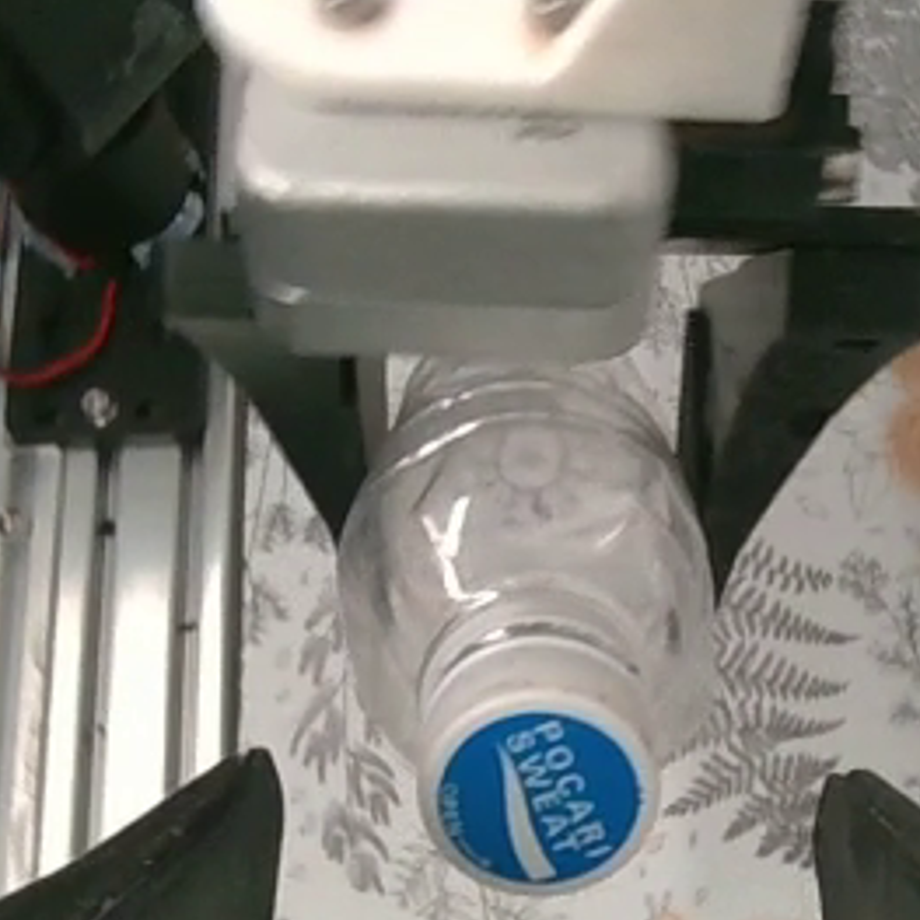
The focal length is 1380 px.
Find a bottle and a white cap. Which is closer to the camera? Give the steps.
Bottle: pixel (522, 547), depth ≈ 19.5 cm
White cap: pixel (536, 767), depth ≈ 16.5 cm
Depths: 16.5 < 19.5
Closer to the camera: white cap
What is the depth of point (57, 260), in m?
0.502
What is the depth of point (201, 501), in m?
0.494
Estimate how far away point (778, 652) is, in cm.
47.1
